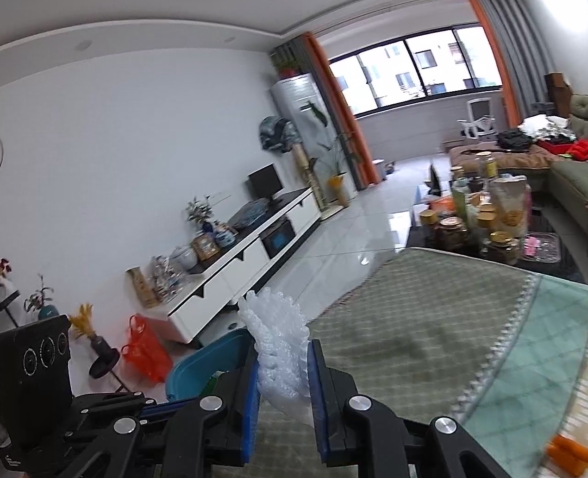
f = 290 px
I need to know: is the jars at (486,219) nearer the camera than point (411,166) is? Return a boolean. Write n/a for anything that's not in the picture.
true
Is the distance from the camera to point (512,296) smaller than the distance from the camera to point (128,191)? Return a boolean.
true
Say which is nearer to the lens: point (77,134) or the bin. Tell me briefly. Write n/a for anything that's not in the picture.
The closer one is the bin.
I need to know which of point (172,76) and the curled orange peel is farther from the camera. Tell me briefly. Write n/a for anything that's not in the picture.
n/a
